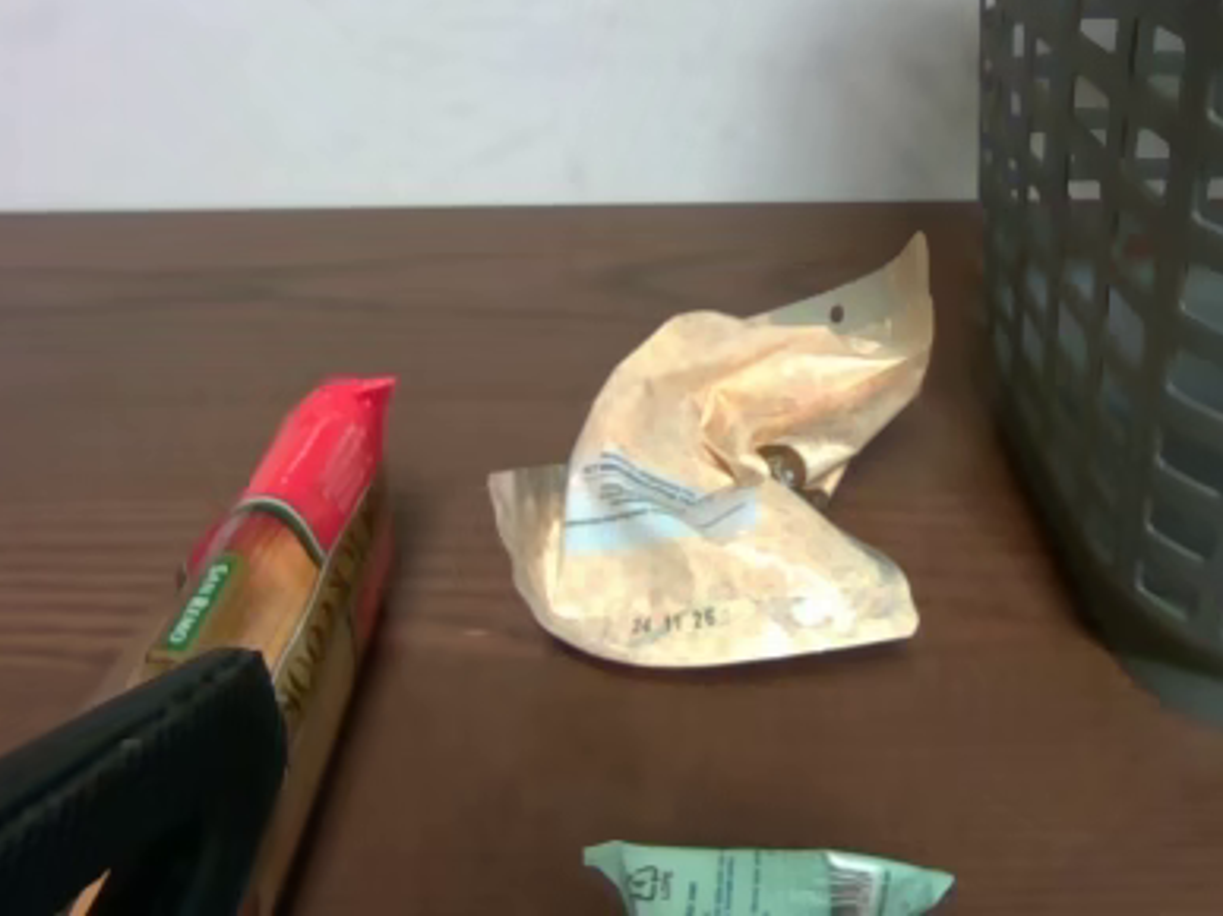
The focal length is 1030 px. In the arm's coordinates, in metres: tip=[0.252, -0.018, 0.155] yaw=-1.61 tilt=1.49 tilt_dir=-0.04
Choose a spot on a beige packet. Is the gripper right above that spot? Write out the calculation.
Beige packet: pixel (687, 566)
Where the gripper would land: below the picture
Error right in the picture: about -0.019 m
Error up in the picture: about 0.161 m
Picture right, in the arm's axes = (cos(yaw), sin(yaw)) = (cos(-1.61), sin(-1.61)) = (-0.039, -0.999)
Picture up, in the arm's axes = (-sin(yaw), cos(yaw)) = (0.999, -0.039)
Move = error right * picture right + error up * picture up = -0.019 * (-0.039, -0.999) + 0.161 * (0.999, -0.039) = (0.162, 0.013) m
Goal = tip + move = (0.252, -0.018) + (0.162, 0.013) = (0.414, -0.005) m
Length of the move = sqrt(0.162^2 + 0.013^2) = 0.163 m
Lined up (within 0.02 m)? 0.163 >= 0.02, so no
